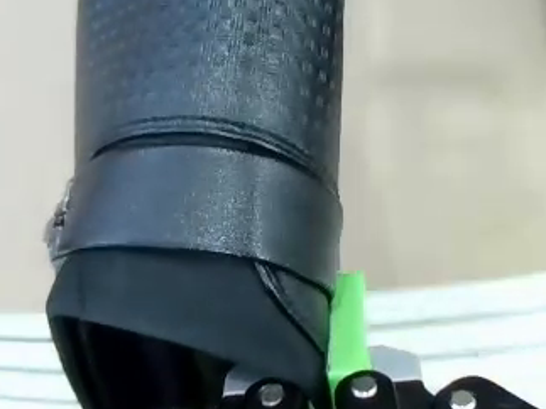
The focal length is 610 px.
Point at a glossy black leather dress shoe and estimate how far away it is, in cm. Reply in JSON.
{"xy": [198, 223], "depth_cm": 11.2}
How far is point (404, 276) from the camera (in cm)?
31.4
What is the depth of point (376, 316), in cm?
46.0
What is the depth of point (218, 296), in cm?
11.0
